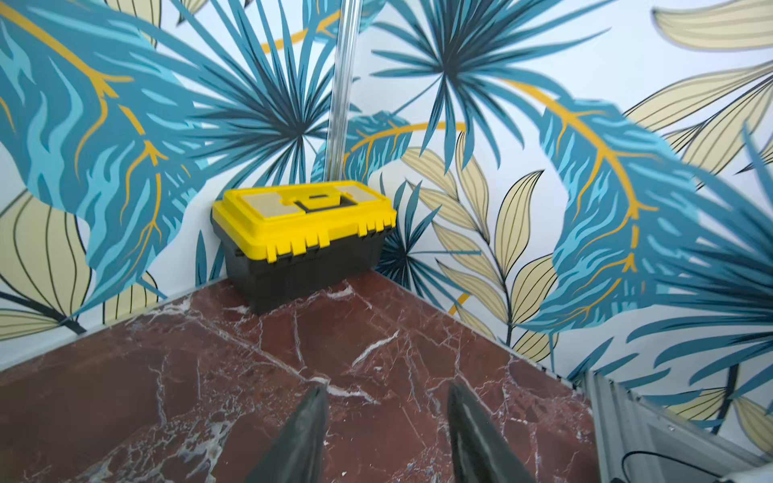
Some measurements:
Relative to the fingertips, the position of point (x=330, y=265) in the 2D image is higher.
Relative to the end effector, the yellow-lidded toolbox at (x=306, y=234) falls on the left.
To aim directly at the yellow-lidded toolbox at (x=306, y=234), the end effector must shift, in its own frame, down.
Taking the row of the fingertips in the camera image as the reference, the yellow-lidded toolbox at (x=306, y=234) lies above it.
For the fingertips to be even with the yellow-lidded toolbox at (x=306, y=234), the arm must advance 368 mm.
